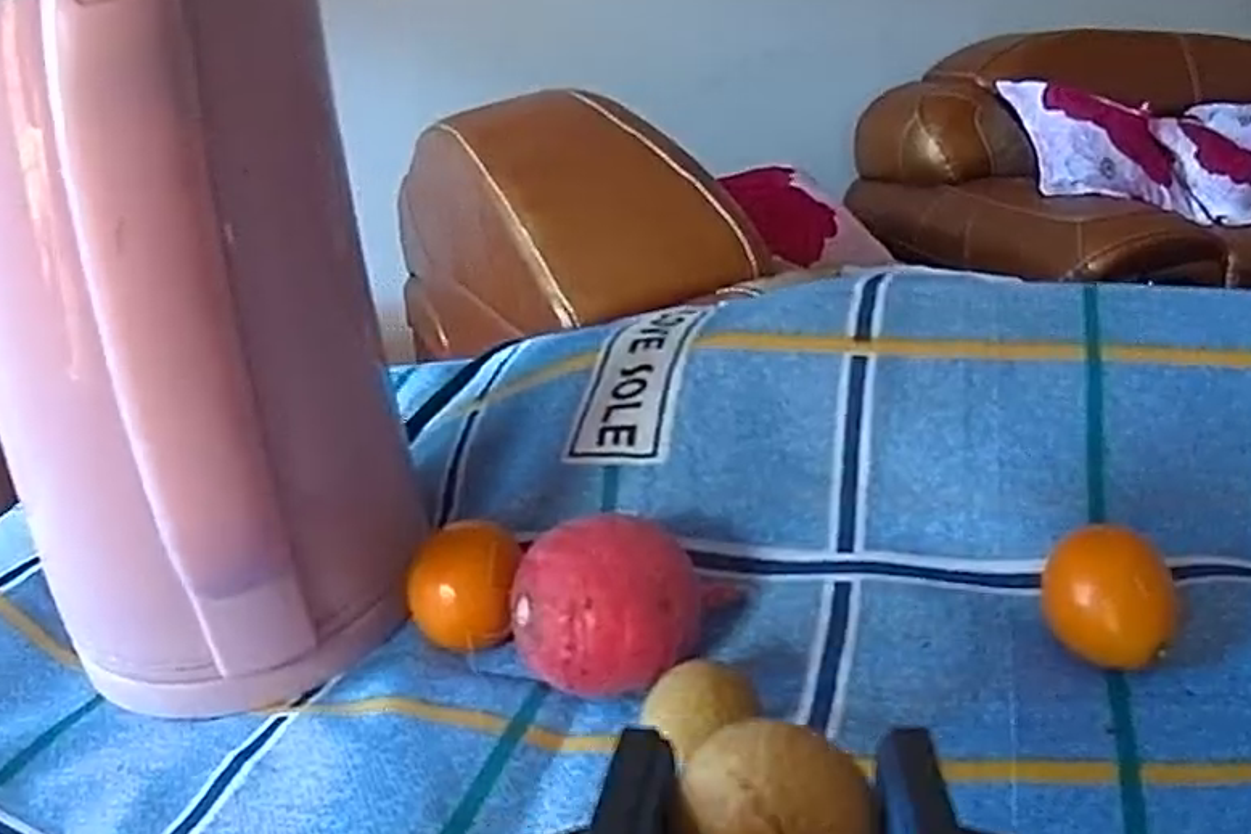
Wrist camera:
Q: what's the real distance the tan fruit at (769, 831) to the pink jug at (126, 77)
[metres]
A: 0.170 m.
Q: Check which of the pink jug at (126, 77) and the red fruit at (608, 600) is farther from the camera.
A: The red fruit.
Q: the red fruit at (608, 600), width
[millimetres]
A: 49 mm.
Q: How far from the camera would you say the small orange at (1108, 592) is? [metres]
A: 0.246 m.
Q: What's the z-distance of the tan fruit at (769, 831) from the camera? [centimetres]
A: 10.2 cm.
